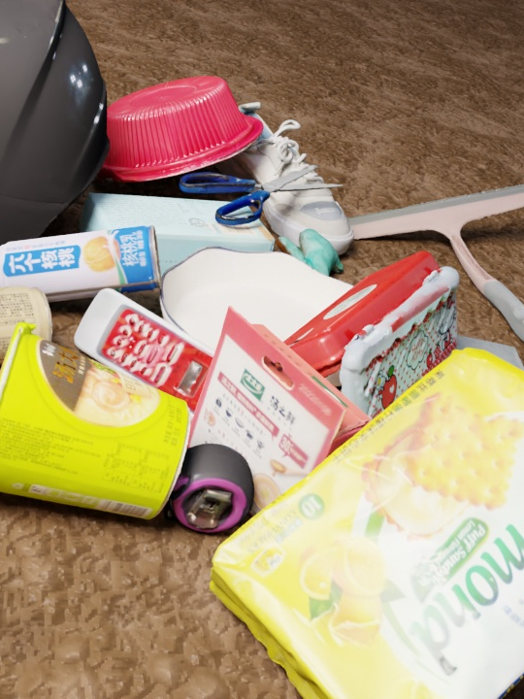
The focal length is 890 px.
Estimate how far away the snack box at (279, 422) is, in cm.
59.6
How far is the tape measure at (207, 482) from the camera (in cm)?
57.8
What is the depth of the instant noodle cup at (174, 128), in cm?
96.0
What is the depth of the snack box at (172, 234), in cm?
85.1
